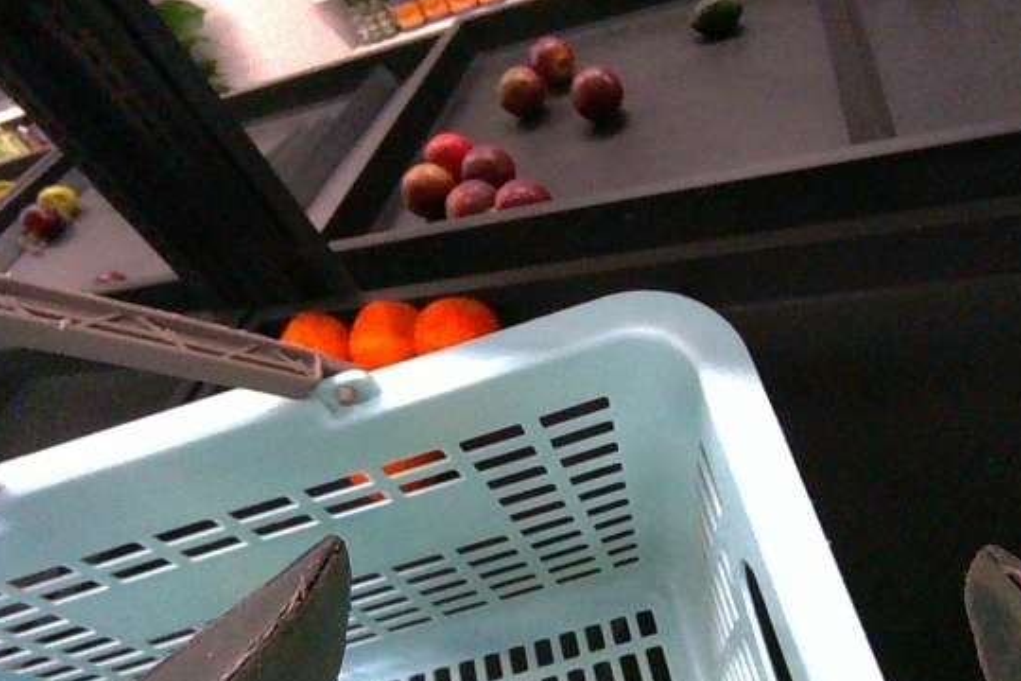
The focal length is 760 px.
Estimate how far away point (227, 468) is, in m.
0.261
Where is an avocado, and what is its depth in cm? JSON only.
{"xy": [717, 14], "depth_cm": 117.2}
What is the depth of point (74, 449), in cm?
25.9
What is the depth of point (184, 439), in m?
0.250
